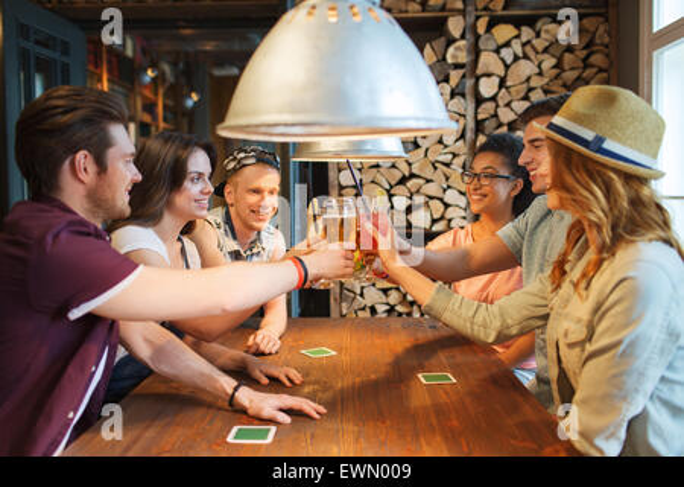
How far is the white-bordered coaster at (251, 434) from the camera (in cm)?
125.5
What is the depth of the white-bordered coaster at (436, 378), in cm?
163.3
